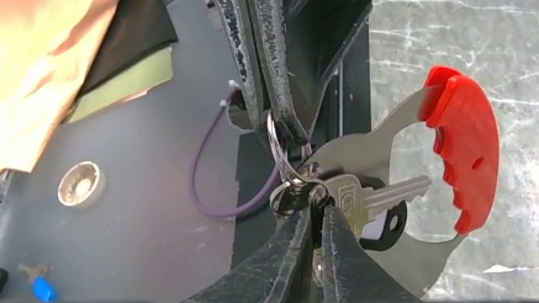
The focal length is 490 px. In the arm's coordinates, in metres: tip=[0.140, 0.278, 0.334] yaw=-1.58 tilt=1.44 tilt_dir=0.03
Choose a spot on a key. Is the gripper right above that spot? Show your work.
Key: at (362, 202)
Spot straight below the gripper: (316, 216)
Error right in the image ≈ 0.012 m
Error up in the image ≈ 0.008 m
Image right, in the arm's axes = (cos(yaw), sin(yaw)) = (cos(-1.58), sin(-1.58)) = (-0.009, -1.000)
Image up, in the arm's axes = (-sin(yaw), cos(yaw)) = (1.000, -0.009)
Move = error right * image right + error up * image up = 0.012 * (-0.009, -1.000) + 0.008 * (1.000, -0.009) = (0.008, -0.012) m
New position = tip + move = (0.140, 0.278) + (0.008, -0.012) = (0.148, 0.266) m
Length of the move = sqrt(0.008^2 + (-0.012)^2) = 0.014 m
Lined up (within 0.02 m)? 0.014 < 0.02, so yes
